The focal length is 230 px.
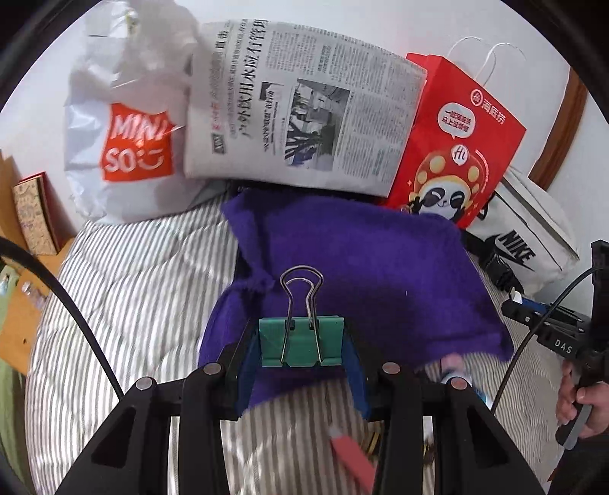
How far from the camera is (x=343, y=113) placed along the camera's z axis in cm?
22.2

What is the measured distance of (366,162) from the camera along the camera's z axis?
0.863 feet

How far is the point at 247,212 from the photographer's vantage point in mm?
245

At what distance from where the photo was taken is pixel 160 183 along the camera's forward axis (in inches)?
8.12

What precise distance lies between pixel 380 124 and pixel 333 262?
18.0cm

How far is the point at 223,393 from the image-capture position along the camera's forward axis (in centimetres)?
6.6

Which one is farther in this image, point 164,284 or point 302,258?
point 302,258

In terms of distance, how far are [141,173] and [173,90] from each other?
0.090 metres

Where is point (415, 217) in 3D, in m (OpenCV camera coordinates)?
(0.176, -0.071, 0.323)

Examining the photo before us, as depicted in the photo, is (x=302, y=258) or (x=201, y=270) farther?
(x=302, y=258)

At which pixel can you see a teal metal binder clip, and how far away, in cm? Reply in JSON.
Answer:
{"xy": [300, 340], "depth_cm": 10.8}

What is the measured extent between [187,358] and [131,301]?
0.284ft

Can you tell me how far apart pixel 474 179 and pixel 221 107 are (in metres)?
0.376

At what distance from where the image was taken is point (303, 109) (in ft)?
0.698

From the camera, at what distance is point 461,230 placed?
0.365 metres

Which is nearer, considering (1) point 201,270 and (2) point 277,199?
(1) point 201,270

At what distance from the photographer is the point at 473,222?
1.215ft

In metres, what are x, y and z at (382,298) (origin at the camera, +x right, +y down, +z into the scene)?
(0.093, 0.038, 0.249)

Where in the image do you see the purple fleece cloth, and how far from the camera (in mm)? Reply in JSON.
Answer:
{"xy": [365, 273], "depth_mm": 267}
